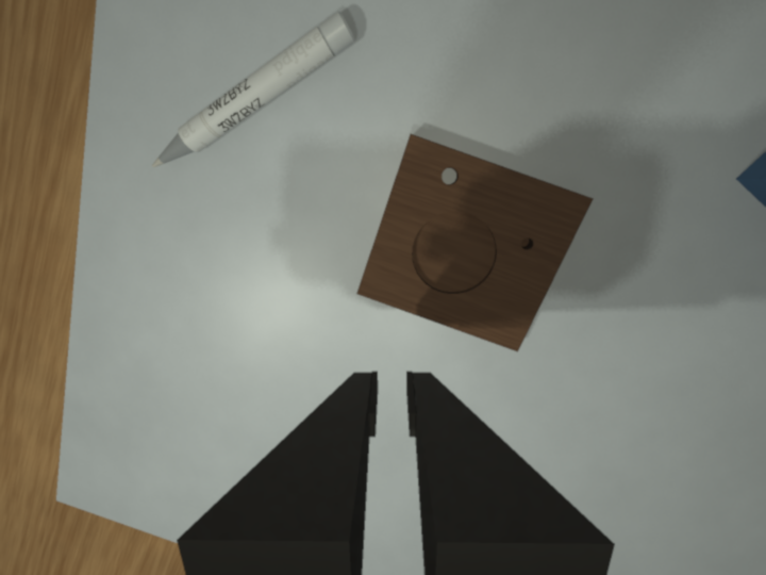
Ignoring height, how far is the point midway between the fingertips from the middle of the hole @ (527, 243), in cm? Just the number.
7.5
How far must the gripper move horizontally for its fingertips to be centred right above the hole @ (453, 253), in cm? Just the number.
5.0
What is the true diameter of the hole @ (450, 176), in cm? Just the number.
0.7
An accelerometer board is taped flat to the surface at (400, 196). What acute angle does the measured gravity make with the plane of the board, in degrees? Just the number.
90
